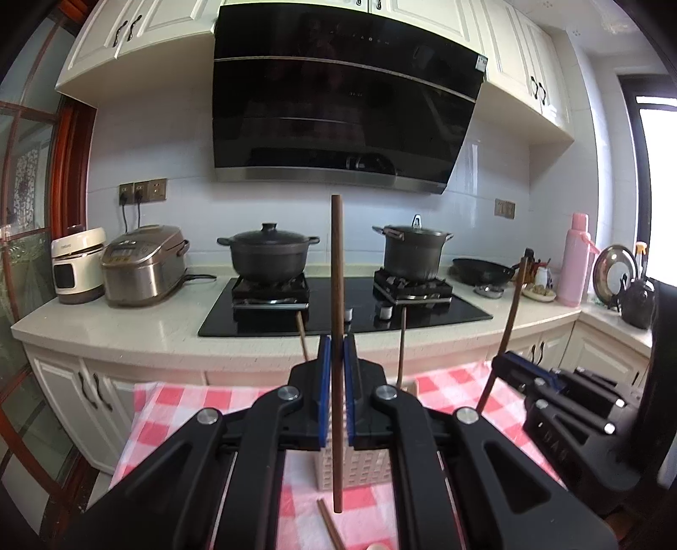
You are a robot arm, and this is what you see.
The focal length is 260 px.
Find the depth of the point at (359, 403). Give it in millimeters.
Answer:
77mm
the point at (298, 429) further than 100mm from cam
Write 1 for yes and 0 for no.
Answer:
0
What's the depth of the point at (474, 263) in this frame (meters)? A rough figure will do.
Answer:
1.09m
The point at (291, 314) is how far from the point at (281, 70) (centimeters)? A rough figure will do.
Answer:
71cm
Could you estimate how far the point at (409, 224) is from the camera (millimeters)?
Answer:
1102mm
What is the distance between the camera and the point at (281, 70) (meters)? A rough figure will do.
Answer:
0.58m
